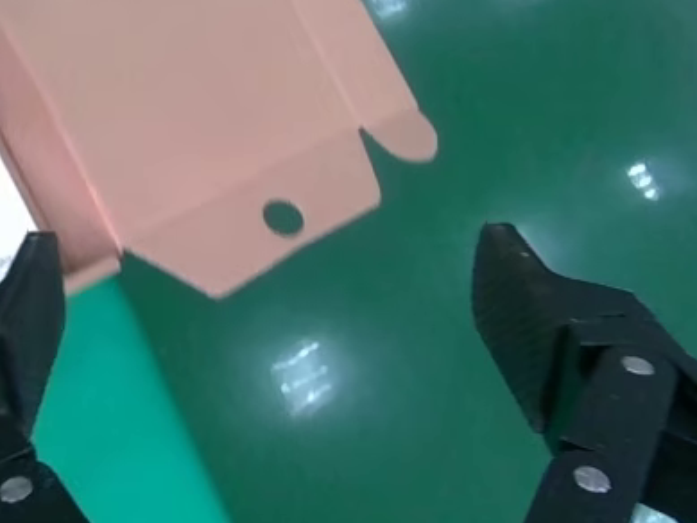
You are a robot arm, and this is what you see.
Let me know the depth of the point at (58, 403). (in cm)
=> 38.1 cm
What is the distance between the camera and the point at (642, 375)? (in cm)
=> 11.3 cm
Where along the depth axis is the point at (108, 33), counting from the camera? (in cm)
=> 37.7 cm
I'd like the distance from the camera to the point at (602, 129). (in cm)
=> 73.0 cm
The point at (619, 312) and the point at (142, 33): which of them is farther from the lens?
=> the point at (142, 33)
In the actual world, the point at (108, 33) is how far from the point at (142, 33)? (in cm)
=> 1.9 cm
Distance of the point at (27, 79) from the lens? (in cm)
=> 35.0 cm
